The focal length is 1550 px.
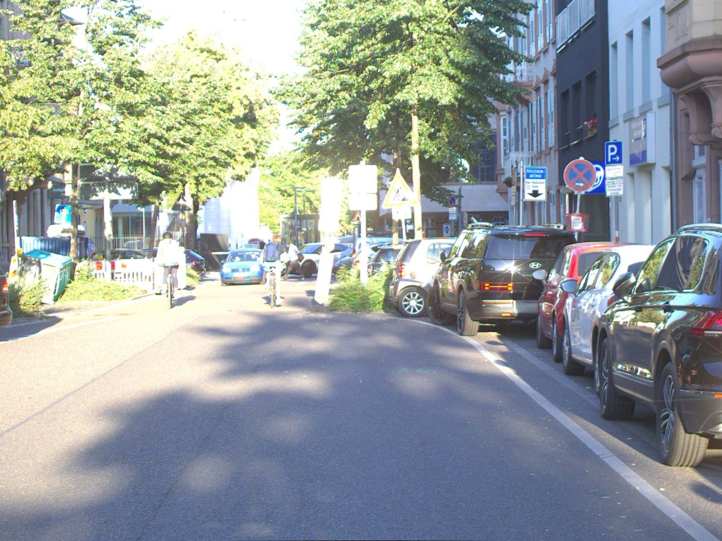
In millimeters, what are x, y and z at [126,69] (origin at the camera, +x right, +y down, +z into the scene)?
(-6482, -5531, 42657)

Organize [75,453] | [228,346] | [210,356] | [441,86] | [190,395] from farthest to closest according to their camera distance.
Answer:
1. [441,86]
2. [228,346]
3. [210,356]
4. [190,395]
5. [75,453]

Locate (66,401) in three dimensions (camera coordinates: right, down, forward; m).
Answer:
(-2.90, 1.28, 15.22)

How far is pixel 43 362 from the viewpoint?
67.2ft

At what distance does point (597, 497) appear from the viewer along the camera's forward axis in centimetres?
955

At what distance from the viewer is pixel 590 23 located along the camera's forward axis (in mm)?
43812

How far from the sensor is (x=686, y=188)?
110 ft

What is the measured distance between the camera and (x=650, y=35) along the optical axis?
36382 millimetres

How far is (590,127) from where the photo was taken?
149 feet

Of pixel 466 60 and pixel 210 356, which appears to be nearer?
pixel 210 356

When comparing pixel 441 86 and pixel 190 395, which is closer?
pixel 190 395

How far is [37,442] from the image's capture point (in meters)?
12.1

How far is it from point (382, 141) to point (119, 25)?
8.18m

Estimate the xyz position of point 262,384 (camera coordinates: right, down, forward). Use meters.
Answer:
(-1.07, 1.23, 16.78)

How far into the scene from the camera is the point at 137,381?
17.2m

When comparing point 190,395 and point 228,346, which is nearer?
point 190,395

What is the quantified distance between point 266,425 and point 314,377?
460 centimetres

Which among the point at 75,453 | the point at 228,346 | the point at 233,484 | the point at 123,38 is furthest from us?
the point at 123,38

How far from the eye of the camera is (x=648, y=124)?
117 feet

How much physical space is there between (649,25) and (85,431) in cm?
2626

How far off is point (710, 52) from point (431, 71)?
1151 cm

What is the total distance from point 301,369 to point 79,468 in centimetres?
798

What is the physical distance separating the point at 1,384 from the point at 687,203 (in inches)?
702
